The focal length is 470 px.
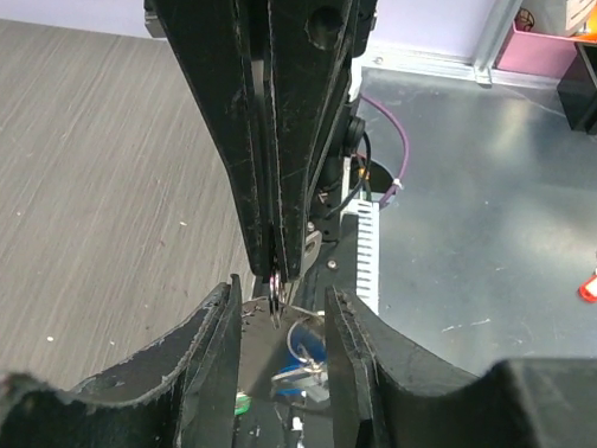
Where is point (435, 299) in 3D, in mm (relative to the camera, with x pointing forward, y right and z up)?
(512, 151, -83)

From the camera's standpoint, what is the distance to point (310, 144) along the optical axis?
122mm

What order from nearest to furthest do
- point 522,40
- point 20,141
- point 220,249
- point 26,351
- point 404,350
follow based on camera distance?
point 404,350
point 26,351
point 220,249
point 20,141
point 522,40

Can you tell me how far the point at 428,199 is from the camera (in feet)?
1.96

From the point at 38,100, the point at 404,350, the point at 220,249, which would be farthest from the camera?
the point at 38,100

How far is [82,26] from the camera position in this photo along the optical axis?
0.79 meters

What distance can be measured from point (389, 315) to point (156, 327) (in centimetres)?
24.3

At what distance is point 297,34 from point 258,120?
2.5 centimetres

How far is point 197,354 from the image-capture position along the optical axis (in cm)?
8.7

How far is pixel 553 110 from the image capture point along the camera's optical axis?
2.363ft

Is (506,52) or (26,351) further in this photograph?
(506,52)

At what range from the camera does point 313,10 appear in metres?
0.10

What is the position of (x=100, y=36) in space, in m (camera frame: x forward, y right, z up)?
(0.754, -0.321, 0.304)

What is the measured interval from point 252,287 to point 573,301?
0.36 m

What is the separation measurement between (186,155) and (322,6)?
1.760ft

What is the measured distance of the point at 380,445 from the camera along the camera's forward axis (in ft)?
0.21

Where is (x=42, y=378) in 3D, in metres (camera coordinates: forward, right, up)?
(0.432, -0.243, -0.147)

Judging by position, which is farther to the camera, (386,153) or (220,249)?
(386,153)

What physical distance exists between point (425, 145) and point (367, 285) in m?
0.25

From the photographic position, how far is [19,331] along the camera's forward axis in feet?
1.50

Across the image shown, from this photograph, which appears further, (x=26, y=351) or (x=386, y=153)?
(x=386, y=153)

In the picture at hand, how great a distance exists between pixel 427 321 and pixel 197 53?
0.44m

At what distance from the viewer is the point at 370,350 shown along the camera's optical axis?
87 millimetres
